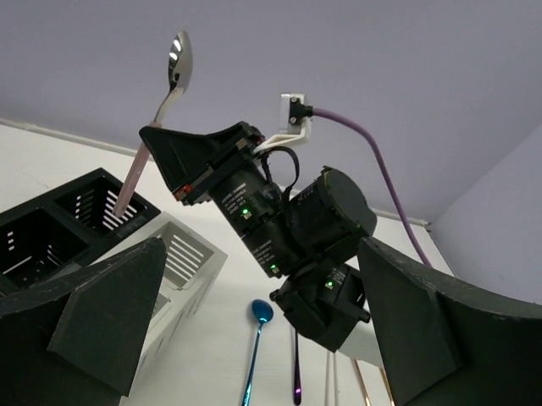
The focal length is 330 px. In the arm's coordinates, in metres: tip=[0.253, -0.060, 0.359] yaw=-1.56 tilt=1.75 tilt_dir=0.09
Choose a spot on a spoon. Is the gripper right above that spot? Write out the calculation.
Spoon: at (262, 310)
Where the gripper would land: below the picture
Gap right in the picture ≈ 0.144 m
Gap up in the picture ≈ 0.207 m
Picture right, in the arm's axes = (cos(yaw), sin(yaw)) = (cos(-1.56), sin(-1.56)) = (0.011, -1.000)
Picture up, in the arm's axes = (-sin(yaw), cos(yaw)) = (1.000, 0.011)
Move = gap right × picture right + gap up × picture up = 0.144 × (0.011, -1.000) + 0.207 × (1.000, 0.011) = (0.209, -0.142) m
Goal = tip + move = (0.253, -0.060) + (0.209, -0.142) = (0.462, -0.202) m
Length of the move = √(0.209² + (-0.142)²) = 0.253 m
Lined up (within 0.02 m)? 0.253 ≥ 0.02, so no
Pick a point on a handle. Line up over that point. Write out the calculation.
Handle: at (251, 372)
Where the gripper would land: below the picture
Gap right in the picture ≈ 0.129 m
Gap up in the picture ≈ 0.104 m
Picture right, in the arm's axes = (cos(yaw), sin(yaw)) = (cos(-1.56), sin(-1.56)) = (0.011, -1.000)
Picture up, in the arm's axes = (-sin(yaw), cos(yaw)) = (1.000, 0.011)
Move = gap right × picture right + gap up × picture up = 0.129 × (0.011, -1.000) + 0.104 × (1.000, 0.011) = (0.105, -0.128) m
Goal = tip + move = (0.253, -0.060) + (0.105, -0.128) = (0.358, -0.188) m
Length of the move = √(0.105² + (-0.128)²) = 0.166 m
Lined up already (within 0.02 m)? 0.166 ≥ 0.02, so no
